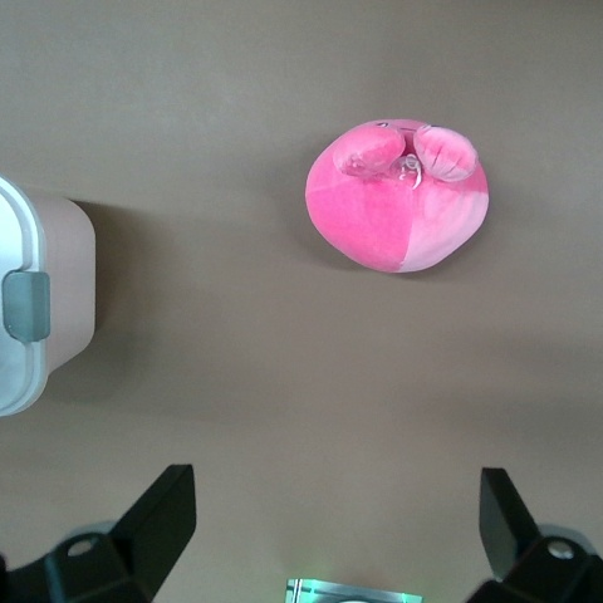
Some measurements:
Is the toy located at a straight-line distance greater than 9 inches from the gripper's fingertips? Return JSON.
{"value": true}
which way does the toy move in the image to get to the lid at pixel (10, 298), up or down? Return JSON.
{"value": "down"}
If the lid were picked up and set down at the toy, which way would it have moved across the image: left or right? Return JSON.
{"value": "right"}
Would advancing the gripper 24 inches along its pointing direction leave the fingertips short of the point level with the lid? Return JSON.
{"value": false}
